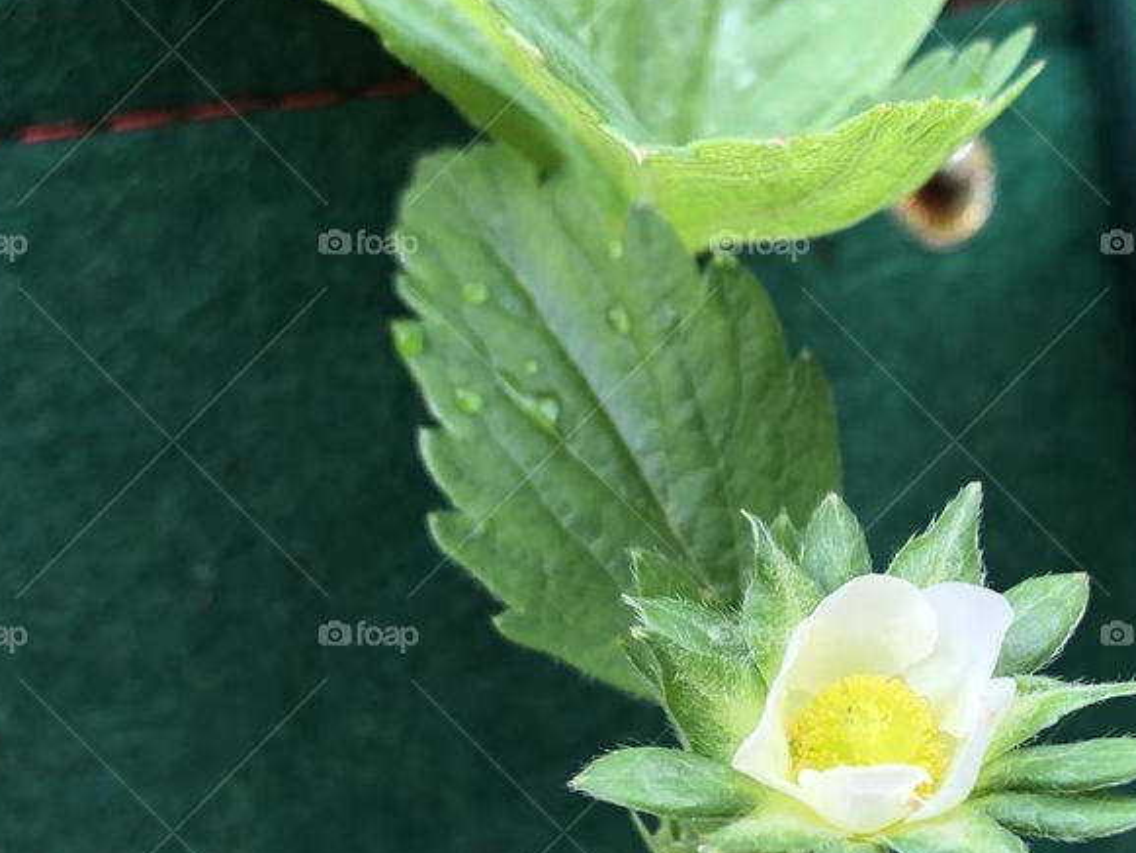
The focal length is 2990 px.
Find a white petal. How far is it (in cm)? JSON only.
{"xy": [831, 656], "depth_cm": 17.4}
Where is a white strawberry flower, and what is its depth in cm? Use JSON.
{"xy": [884, 705], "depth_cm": 17.3}
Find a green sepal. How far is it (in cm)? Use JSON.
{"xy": [1072, 814], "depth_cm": 16.8}
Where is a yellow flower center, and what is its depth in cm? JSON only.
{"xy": [867, 726], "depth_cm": 17.2}
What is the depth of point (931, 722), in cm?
17.4
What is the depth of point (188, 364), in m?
0.219
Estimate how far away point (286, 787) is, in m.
0.230
